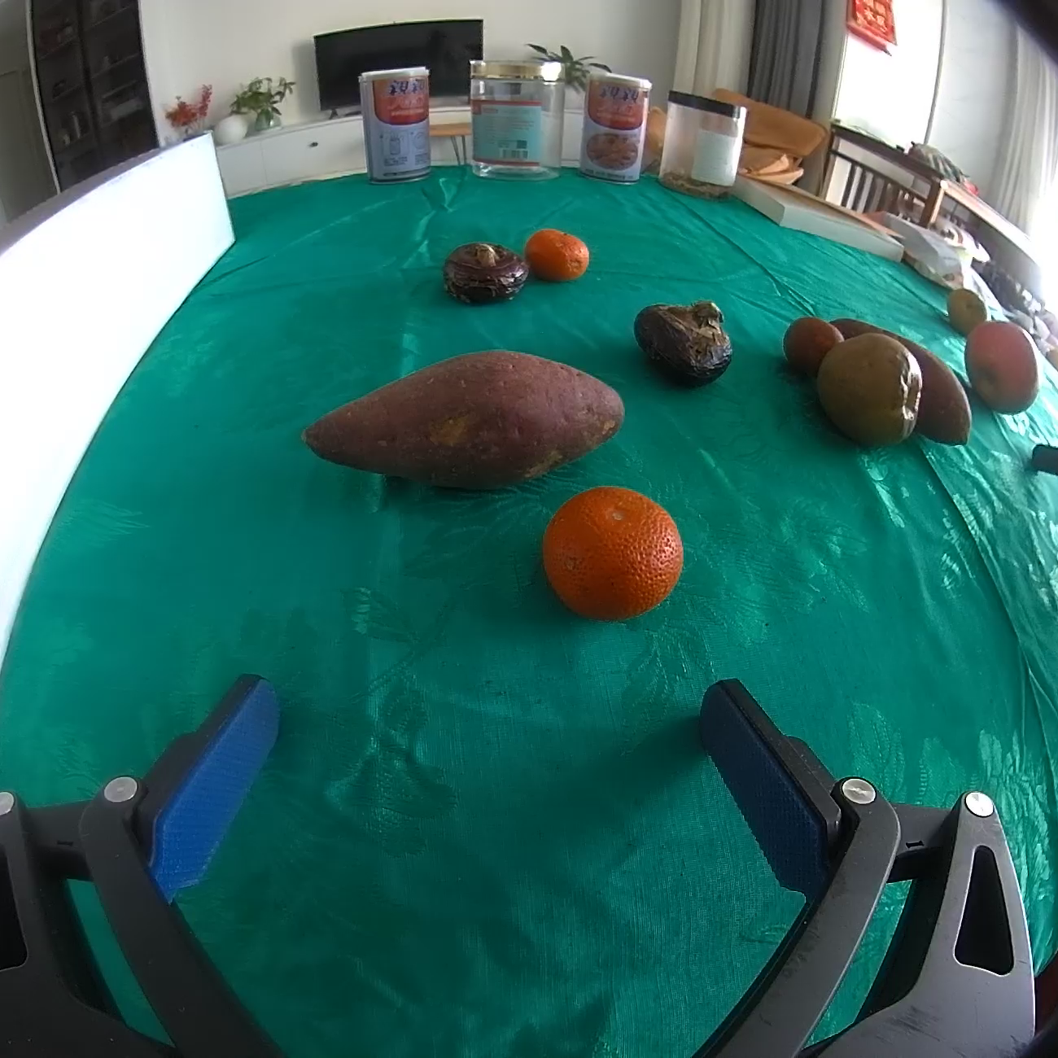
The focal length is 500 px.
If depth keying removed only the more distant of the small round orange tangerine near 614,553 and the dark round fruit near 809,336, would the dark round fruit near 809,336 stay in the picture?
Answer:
no
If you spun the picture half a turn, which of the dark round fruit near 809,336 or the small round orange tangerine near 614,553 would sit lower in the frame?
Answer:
the dark round fruit
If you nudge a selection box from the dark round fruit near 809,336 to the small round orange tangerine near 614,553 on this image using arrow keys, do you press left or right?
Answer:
left
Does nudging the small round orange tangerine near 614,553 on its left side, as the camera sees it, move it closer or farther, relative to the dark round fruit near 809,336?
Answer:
closer
